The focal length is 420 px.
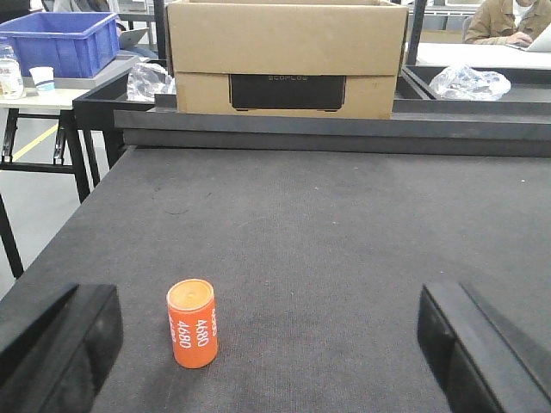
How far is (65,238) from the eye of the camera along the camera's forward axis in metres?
0.650

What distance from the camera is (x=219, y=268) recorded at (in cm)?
58.1

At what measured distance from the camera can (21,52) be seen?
4.777ft

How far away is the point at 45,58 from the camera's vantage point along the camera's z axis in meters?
1.462

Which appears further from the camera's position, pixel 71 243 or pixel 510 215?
pixel 510 215

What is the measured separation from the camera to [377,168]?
86.9 centimetres

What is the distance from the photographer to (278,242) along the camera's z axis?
63.7cm

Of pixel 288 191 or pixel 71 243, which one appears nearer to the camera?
pixel 71 243

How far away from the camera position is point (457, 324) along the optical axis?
9.0cm

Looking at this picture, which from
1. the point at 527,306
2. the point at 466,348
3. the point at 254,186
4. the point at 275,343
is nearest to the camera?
the point at 466,348

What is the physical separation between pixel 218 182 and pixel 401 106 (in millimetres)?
605

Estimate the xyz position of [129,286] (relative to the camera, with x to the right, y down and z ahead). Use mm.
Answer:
(-174, 126, 551)

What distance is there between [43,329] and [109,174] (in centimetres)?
79.8

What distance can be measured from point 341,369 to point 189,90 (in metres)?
0.647

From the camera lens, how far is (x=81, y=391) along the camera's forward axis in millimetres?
85

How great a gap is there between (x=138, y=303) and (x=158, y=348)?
0.081 metres

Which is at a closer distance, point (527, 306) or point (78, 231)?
point (527, 306)

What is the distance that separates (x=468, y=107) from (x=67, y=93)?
48.79 inches

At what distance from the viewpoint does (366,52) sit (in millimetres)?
865

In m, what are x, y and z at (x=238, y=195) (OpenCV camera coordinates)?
(-0.049, 0.012, 0.762)

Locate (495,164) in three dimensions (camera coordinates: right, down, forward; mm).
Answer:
(474, -50, 891)

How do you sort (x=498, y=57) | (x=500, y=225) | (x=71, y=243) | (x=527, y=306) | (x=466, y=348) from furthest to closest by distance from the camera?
(x=498, y=57), (x=500, y=225), (x=71, y=243), (x=527, y=306), (x=466, y=348)

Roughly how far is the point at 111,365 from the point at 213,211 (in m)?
0.610
